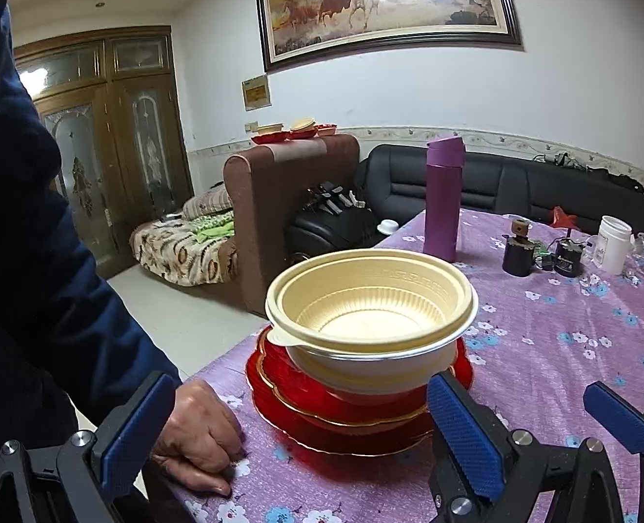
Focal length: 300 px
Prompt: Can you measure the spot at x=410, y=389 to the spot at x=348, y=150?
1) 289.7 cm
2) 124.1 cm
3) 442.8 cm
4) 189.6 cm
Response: 4

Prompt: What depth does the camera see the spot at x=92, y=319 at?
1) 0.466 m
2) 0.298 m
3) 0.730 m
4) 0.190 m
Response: 4

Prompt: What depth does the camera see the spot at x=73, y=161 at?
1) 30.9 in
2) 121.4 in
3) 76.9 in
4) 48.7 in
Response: 3

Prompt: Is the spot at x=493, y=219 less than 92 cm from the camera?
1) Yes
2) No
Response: 1

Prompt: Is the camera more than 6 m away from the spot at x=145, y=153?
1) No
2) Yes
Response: 1

